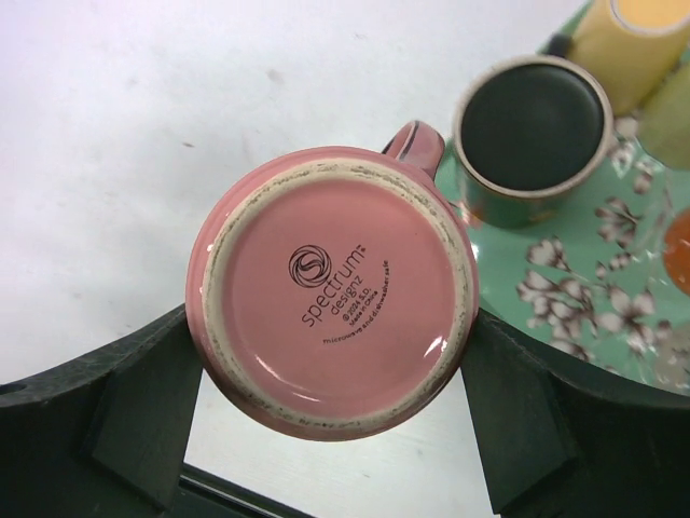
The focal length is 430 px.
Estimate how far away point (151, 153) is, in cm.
50.9
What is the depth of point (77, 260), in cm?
52.4
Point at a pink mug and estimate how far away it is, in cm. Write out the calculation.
Location: (331, 301)
Endpoints: (191, 330), (473, 257)
Apparent size = sqrt((473 - 191)^2 + (330 - 257)^2) = 291 px
True size: about 8.0 cm
Depth = focal length * true size / apparent size = 430 * 8.0 / 291 = 11.8 cm
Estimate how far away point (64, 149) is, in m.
0.547
